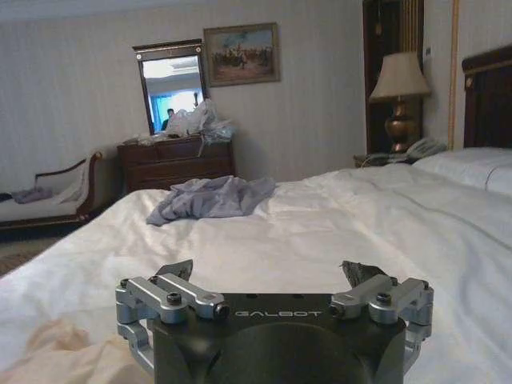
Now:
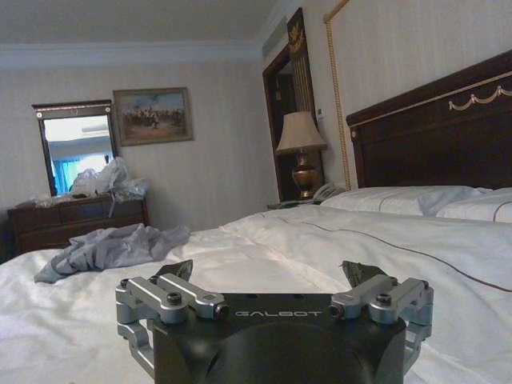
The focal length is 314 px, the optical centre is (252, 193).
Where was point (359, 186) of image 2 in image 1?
[465, 145]
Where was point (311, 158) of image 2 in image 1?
[410, 107]
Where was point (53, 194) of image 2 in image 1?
[151, 133]
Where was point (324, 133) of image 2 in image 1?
[430, 77]
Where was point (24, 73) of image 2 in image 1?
[125, 15]
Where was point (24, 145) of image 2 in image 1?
[127, 86]
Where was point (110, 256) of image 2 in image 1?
[205, 207]
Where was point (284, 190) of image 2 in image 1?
[373, 141]
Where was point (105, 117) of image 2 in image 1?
[195, 57]
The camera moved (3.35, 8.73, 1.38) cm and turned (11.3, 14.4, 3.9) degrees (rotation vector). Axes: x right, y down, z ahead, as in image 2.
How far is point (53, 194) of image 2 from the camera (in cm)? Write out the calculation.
In image 1: (151, 133)
Lens distortion: small
Corrected for the turn = (151, 133) rotated by (-11.3, -14.4, -3.9) degrees = (54, 203)
Parallax in y = 203 - 194 = 9 px, too small to triangulate
Depth ≈ 324.6 cm
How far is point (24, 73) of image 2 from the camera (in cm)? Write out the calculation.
In image 1: (125, 15)
Lens distortion: small
Corrected for the turn = (125, 15) rotated by (-11.3, -14.4, -3.9) degrees = (27, 82)
Parallax in y = 82 - 73 = 9 px, too small to triangulate
Depth ≈ 320.8 cm
